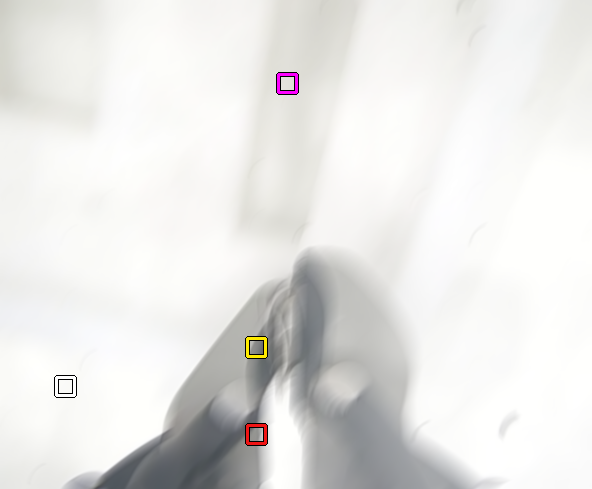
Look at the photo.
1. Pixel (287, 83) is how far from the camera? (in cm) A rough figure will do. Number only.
14
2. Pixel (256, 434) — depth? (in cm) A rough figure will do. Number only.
8
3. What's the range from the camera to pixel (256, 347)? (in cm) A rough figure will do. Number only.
10
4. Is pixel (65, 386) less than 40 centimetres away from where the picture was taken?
Yes.
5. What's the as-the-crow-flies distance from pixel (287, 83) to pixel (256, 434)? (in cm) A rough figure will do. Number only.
10
